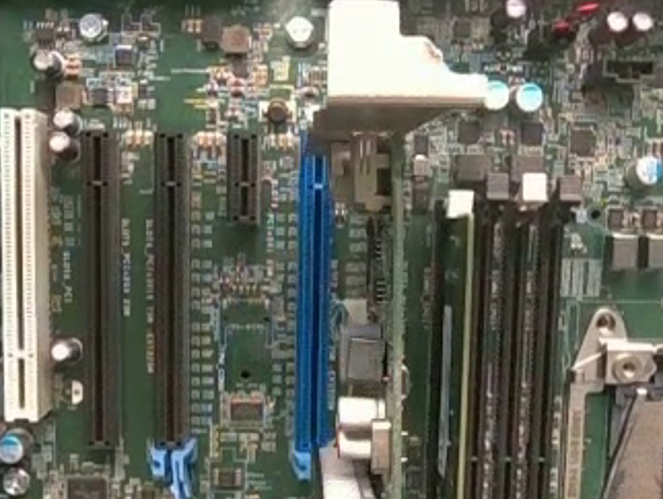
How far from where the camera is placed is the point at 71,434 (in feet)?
0.77

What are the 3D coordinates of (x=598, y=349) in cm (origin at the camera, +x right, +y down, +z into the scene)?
(8.0, 3.0, 24.3)

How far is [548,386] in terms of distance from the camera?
241 millimetres

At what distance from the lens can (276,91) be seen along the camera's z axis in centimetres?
23.5

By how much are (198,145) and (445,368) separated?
0.10 m

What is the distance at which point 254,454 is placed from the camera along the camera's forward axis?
0.781 feet

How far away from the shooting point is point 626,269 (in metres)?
0.24

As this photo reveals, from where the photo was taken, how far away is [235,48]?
232 mm

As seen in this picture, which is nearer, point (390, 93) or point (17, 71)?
point (390, 93)

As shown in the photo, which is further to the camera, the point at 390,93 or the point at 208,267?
the point at 208,267

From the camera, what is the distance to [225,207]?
9.24 inches

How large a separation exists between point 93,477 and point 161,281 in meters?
0.06

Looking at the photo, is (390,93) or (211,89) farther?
(211,89)

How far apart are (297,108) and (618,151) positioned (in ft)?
0.31

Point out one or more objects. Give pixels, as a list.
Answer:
- gpu (351, 495)

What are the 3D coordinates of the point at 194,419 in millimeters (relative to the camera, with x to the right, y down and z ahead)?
(-41, 50, 237)

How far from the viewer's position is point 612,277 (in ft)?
0.80
